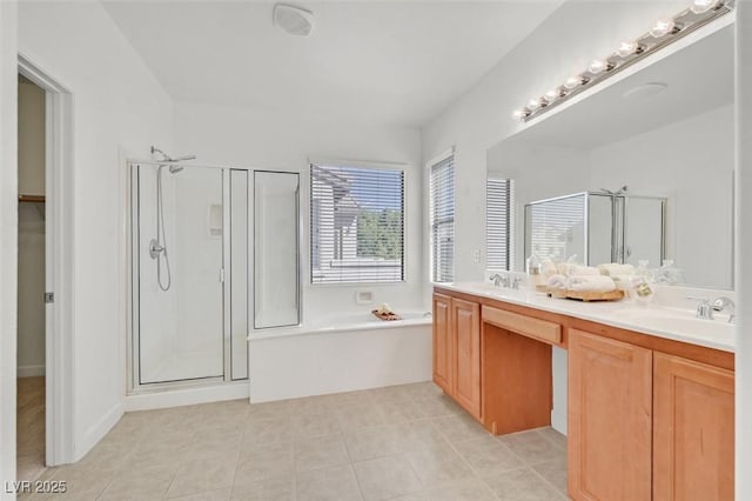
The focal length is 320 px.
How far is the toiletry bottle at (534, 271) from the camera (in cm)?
210.4
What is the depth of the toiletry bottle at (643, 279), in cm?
153.9
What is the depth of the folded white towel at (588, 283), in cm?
161.6
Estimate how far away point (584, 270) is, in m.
1.80
